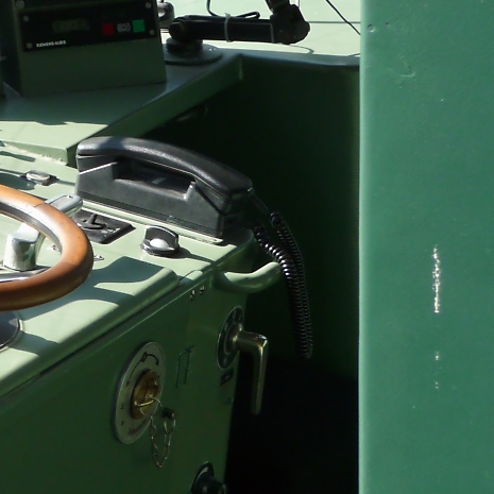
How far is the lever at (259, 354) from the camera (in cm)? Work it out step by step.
Endpoints: (235, 308), (256, 415)
Actual size ≈ 13.1 cm
Size in pixels = sqrt((256 - 235)^2 + (415 - 308)^2) = 109 px
Focal length ≈ 4020 px
Depth = focal length * actual size / size in pixels = 4020 * 13.1 / 109 = 483.1 cm
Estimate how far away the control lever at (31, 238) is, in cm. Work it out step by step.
Endpoints: (69, 194), (11, 270)
Actual size ≈ 11.3 cm
Size in pixels = sqrt((69 - 11)^2 + (270 - 194)^2) = 96 px
Depth = focal length * actual size / size in pixels = 4020 * 11.3 / 96 = 473.2 cm
